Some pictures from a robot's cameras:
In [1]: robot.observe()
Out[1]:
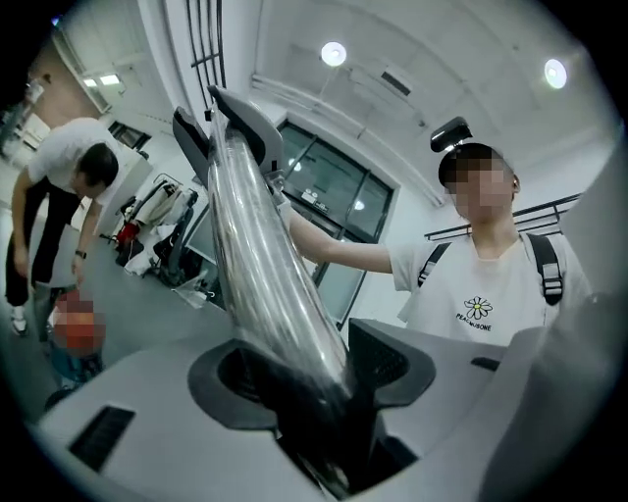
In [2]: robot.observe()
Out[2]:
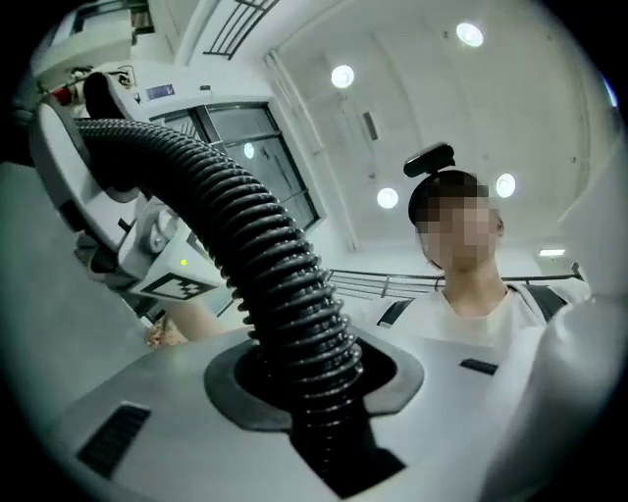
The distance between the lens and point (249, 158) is 283 cm.
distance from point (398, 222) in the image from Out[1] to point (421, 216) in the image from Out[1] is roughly 103 cm
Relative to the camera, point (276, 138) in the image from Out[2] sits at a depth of 330 cm.
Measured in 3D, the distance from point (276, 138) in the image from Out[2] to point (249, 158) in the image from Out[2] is 108 cm.
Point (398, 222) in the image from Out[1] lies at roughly 334 cm from the camera.
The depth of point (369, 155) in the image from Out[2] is 330 cm.
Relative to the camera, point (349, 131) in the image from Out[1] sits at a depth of 304 cm.
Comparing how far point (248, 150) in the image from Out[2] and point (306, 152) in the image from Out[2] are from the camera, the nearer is point (248, 150) in the image from Out[2].
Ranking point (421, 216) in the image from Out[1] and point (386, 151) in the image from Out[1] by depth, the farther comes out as point (421, 216) in the image from Out[1].
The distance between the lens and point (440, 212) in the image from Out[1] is 349 cm.
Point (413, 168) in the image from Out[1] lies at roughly 322 cm from the camera.
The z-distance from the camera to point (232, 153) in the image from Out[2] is 253 cm.
